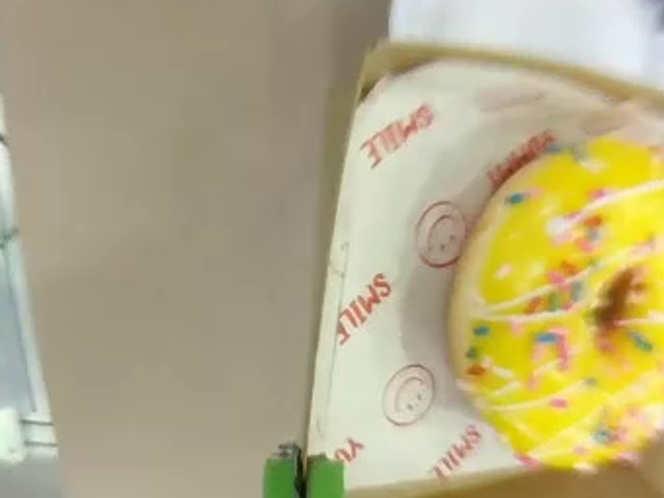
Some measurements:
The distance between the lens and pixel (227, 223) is 46.0 centimetres.
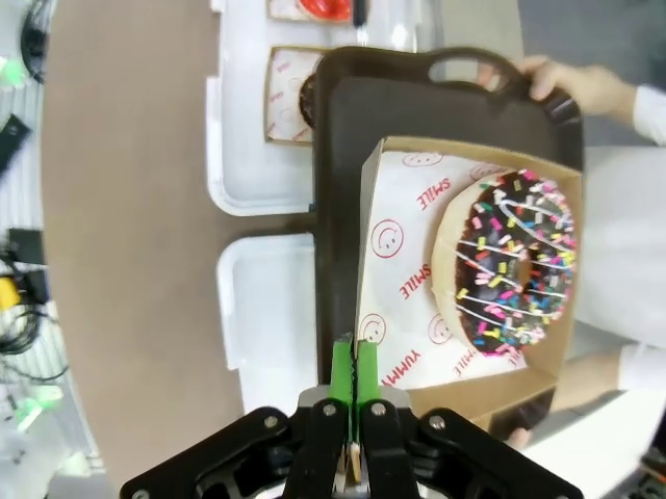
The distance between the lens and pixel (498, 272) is 15.1 centimetres.
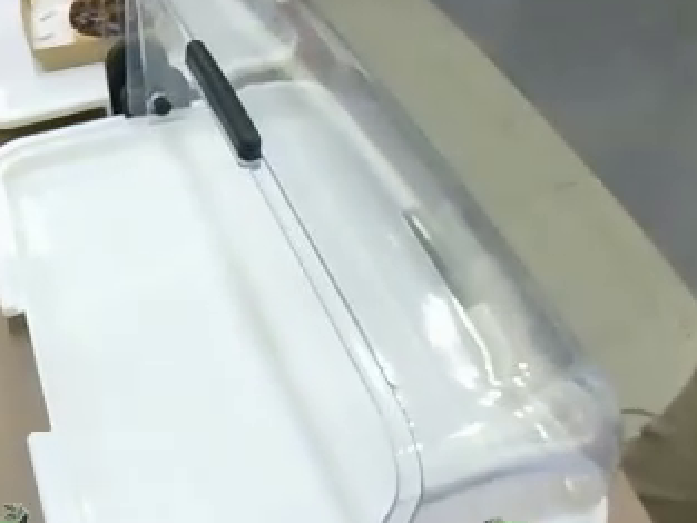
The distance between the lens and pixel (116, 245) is 56.8 centimetres.
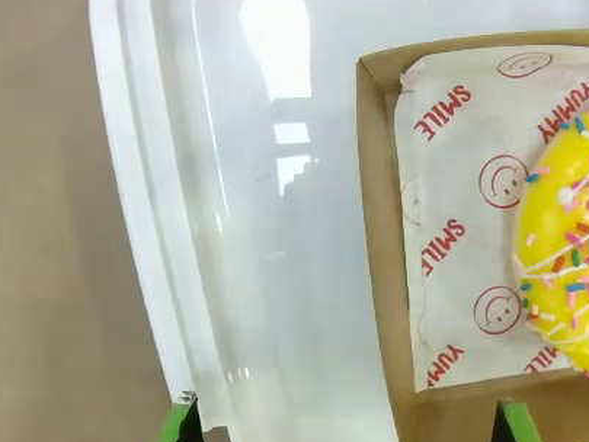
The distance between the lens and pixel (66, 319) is 19.0 centimetres.
